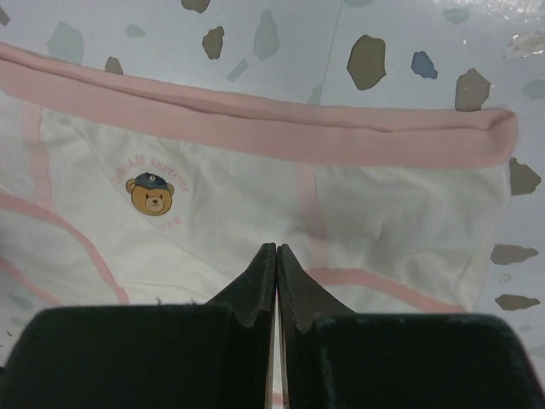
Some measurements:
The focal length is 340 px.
(1) When the pink waistband at (298, 132) is pulled away from the darker pink edging at (12, 204), which side of the pink waistband at (298, 132) goes first, right or left?
a. left
b. right
Solution: b. right
(2) To slide the garment at (145, 187) away from the centre of the photo, which side of it should I push, left or right?
a. left
b. right
Solution: b. right
(3) If the pink waistband at (298, 132) were shoved straight toward the darker pink edging at (12, 204), which way would it slide in the camera's view, right or left?
a. left
b. right
Solution: a. left
